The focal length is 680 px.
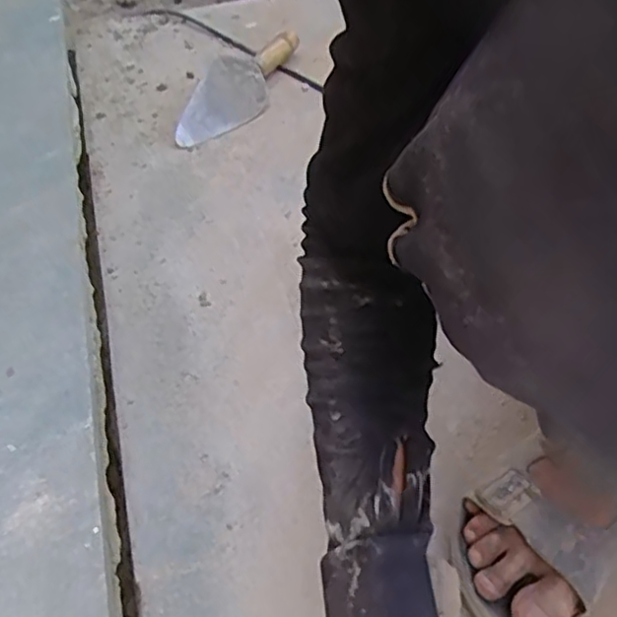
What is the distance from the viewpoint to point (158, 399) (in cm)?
61.0

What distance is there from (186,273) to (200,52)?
1.734 ft

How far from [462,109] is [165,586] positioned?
430mm

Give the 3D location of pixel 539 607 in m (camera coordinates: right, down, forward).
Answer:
(0.146, 0.189, 0.432)

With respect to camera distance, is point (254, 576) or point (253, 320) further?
point (253, 320)

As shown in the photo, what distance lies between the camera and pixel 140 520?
0.526 m

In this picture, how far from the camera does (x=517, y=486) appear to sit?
47.4cm

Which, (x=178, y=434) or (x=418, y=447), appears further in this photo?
(x=178, y=434)

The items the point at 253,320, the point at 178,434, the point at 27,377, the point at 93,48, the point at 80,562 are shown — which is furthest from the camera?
the point at 93,48

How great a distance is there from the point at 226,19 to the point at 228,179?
0.473 m

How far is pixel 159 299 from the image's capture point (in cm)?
70.1

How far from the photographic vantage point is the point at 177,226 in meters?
0.787

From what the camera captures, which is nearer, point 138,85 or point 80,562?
point 80,562

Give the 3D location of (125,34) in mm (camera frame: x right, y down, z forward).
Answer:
(-303, -455, 1133)

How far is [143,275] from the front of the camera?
725mm

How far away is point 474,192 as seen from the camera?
0.167 m

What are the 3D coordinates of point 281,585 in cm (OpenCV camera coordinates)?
(-1.9, 19.6, 48.4)

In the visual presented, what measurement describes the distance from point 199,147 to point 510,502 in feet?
2.053

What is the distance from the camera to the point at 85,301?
1.911ft

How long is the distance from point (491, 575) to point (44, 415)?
12.76 inches

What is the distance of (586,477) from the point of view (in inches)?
18.37

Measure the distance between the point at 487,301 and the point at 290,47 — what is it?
0.950m

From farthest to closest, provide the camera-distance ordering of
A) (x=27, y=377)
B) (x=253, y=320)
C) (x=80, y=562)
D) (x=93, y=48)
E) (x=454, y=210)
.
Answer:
(x=93, y=48) > (x=253, y=320) > (x=27, y=377) > (x=80, y=562) > (x=454, y=210)
